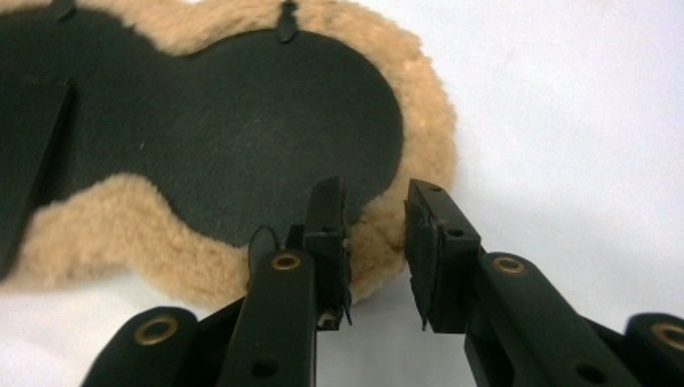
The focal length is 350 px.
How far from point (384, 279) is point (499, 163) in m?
0.08

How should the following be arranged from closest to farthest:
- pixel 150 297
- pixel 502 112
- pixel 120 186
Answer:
pixel 150 297, pixel 120 186, pixel 502 112

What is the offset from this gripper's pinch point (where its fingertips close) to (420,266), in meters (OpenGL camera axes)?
(0.010, -0.011, 0.027)

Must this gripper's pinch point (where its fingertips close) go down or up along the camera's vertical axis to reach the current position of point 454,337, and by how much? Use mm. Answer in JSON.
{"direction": "down", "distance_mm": 44}

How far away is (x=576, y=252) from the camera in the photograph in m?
0.14

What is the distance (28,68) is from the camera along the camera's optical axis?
0.506ft

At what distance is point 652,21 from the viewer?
193 mm

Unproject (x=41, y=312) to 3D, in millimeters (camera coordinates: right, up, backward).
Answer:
(-100, -39, -115)

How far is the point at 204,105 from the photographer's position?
15.3 cm

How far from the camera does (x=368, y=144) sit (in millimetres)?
139

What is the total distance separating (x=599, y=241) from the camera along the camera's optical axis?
14.0 centimetres

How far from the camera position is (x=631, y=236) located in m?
0.14

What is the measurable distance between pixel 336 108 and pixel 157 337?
0.378 ft

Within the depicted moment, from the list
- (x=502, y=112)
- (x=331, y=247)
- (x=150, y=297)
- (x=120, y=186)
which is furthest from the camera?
(x=502, y=112)

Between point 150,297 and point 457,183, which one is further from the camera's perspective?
point 457,183

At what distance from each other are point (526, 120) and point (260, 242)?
131 millimetres

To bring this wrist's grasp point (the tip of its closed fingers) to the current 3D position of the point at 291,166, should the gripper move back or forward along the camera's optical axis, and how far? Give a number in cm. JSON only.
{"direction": "forward", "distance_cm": 2.2}

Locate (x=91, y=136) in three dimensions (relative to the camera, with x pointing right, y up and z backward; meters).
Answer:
(-0.101, 0.023, -0.140)

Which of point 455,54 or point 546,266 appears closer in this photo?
point 546,266

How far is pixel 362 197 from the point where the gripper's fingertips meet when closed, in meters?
0.01

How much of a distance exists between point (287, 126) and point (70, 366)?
11.1cm

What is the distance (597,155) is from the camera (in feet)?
0.51

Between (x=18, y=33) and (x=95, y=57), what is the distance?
3.9 centimetres

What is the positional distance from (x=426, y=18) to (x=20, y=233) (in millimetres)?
194

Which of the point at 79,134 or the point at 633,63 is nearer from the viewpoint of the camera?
the point at 79,134

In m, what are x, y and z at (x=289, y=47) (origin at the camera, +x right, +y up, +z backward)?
(-0.025, 0.070, -0.168)

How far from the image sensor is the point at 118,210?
0.390 feet
